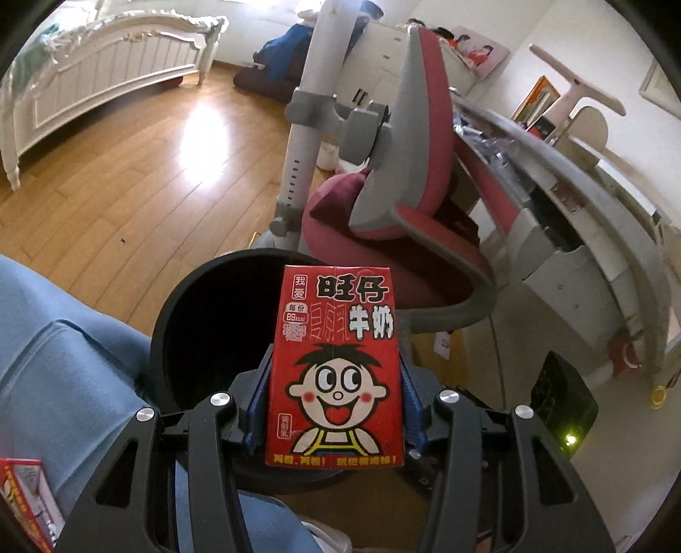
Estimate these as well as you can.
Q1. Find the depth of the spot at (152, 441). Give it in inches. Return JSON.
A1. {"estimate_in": 2.1}

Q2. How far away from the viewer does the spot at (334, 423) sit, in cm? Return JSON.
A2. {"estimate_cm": 8.7}

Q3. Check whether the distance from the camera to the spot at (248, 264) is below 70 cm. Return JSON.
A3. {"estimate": true}

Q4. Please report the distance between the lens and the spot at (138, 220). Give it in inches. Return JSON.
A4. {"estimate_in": 29.0}

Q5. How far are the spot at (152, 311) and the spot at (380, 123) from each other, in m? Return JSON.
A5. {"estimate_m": 0.728}

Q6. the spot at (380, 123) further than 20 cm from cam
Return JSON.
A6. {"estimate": true}

